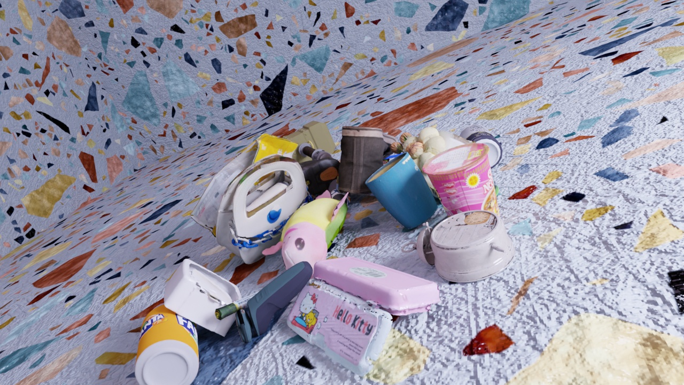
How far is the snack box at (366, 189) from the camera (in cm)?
105.1
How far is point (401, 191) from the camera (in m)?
0.767
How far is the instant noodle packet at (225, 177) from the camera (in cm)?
98.3
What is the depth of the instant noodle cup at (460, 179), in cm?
71.2
